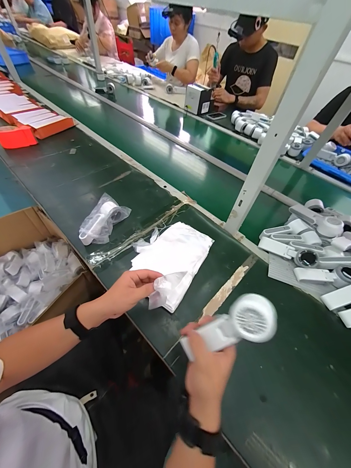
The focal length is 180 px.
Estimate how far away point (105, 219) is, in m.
0.569
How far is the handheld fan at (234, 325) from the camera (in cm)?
29.6
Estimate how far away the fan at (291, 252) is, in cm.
57.5
